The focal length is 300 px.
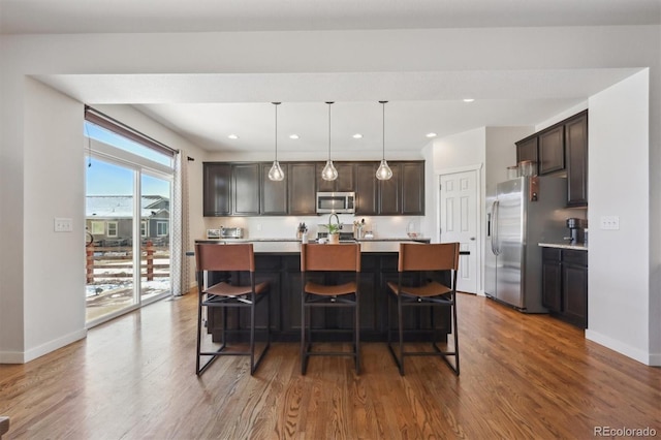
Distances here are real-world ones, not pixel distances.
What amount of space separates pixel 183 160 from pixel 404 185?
3.95m

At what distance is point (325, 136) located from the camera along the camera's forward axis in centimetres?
496

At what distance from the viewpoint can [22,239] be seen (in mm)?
2361

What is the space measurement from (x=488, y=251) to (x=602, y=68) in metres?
2.65

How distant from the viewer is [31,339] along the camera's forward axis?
241 cm

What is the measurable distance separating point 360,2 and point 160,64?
5.28ft

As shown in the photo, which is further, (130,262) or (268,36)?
(130,262)

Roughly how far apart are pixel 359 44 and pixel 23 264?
126 inches

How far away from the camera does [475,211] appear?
4590 mm

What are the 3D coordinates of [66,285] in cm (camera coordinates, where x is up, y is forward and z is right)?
(-60, 271, -242)

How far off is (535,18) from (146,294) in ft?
17.4

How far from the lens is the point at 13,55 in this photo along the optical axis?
2377 millimetres

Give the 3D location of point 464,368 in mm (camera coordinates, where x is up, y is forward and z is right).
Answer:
(-1141, 2271, 1029)

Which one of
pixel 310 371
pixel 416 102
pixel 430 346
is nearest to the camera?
pixel 310 371

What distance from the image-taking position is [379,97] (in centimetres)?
271

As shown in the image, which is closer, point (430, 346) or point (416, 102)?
point (430, 346)

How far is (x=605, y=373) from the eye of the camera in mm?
2166

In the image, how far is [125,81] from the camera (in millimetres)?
2414

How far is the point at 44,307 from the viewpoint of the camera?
8.27 feet

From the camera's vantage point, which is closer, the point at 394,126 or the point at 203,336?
the point at 203,336

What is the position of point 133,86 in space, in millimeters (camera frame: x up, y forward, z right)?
(1129, 2492, -1662)

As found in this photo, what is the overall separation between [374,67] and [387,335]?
2.30 meters

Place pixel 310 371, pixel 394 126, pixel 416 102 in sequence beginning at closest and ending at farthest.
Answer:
pixel 310 371 < pixel 416 102 < pixel 394 126
